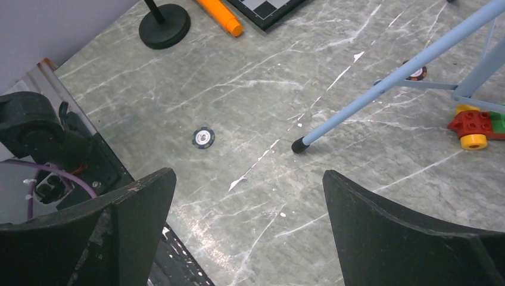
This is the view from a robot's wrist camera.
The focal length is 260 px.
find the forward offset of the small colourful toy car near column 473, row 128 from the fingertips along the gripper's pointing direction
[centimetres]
14.8 cm.
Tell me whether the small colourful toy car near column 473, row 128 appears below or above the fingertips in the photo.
Above.
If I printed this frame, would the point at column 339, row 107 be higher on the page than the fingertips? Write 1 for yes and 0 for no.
1.
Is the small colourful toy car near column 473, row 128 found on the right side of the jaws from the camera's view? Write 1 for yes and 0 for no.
1
